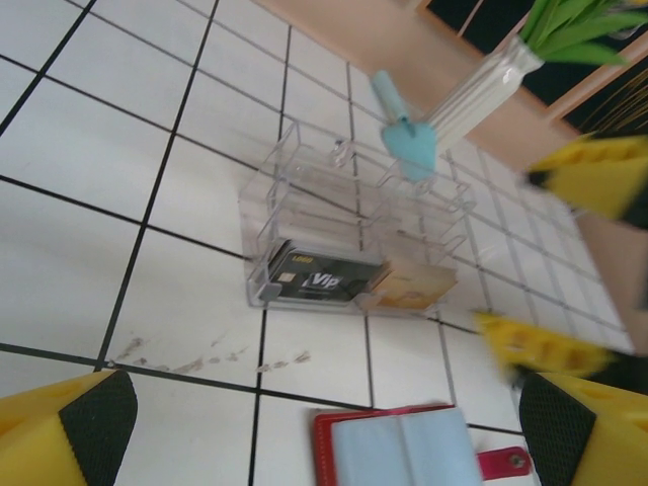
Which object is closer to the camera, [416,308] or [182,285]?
[182,285]

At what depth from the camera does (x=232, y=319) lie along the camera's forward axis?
0.936 ft

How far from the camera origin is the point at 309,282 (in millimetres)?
310

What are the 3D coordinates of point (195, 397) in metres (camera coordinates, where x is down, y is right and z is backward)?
(0.094, -0.078, -0.246)

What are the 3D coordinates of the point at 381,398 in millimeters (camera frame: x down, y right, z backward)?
(125, 48, -326)

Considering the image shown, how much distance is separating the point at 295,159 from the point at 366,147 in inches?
5.04

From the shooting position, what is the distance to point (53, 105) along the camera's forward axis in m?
0.288

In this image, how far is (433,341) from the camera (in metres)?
0.397

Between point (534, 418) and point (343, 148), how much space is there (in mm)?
416

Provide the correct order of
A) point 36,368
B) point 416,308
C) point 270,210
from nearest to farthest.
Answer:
point 36,368 < point 270,210 < point 416,308

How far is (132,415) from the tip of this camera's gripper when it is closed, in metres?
0.046

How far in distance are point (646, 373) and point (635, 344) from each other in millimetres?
701

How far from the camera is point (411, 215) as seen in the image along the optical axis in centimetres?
49.0

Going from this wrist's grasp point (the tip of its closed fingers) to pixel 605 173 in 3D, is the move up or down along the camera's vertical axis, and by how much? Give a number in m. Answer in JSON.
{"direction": "up", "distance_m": 0.073}

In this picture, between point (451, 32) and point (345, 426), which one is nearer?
point (345, 426)

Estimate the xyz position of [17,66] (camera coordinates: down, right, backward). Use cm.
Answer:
(-13.0, -22.1, -28.8)

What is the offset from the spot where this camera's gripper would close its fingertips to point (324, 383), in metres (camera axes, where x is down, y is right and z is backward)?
(0.070, 0.000, -0.209)

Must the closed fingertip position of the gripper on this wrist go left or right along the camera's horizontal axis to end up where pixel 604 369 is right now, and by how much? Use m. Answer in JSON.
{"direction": "right", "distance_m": 0.117}

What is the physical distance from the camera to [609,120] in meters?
0.739

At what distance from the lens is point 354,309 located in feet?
1.164

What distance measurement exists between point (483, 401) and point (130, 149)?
15.53 inches

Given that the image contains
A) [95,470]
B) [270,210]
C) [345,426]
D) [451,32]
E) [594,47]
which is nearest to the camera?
[95,470]

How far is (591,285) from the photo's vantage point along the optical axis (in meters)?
0.718

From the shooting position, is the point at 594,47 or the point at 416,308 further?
the point at 594,47

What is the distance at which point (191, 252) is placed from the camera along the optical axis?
11.57 inches

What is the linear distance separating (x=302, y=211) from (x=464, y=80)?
0.999 feet

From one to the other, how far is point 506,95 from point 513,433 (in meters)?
0.394
